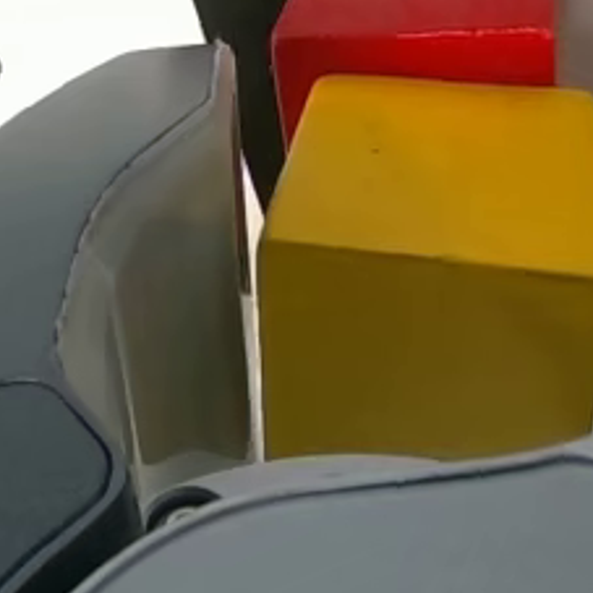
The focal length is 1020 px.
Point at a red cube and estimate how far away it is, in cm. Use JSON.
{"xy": [406, 3], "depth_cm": 15.3}
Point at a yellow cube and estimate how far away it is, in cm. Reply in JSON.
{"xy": [434, 246], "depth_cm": 11.6}
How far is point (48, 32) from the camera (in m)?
0.206
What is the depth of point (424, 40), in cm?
14.4
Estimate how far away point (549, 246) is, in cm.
11.5
